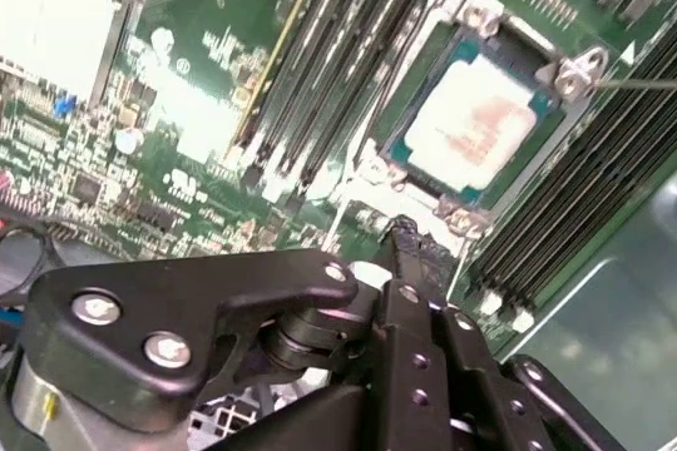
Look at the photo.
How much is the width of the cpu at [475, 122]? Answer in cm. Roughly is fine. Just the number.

4

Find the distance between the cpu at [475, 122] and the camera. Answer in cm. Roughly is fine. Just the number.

20

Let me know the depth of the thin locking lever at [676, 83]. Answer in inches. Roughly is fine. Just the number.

8

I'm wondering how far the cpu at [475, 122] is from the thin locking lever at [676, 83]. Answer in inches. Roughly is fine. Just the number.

3

